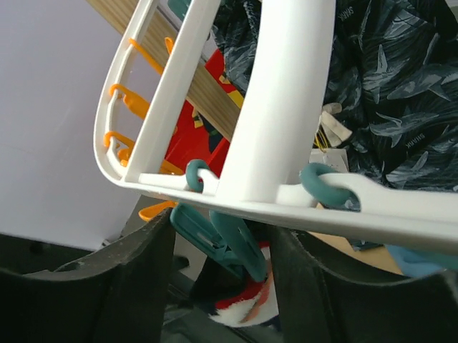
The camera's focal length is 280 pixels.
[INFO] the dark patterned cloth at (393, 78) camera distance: 32.5 centimetres
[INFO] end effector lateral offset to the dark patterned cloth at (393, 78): Right: 19.7 centimetres
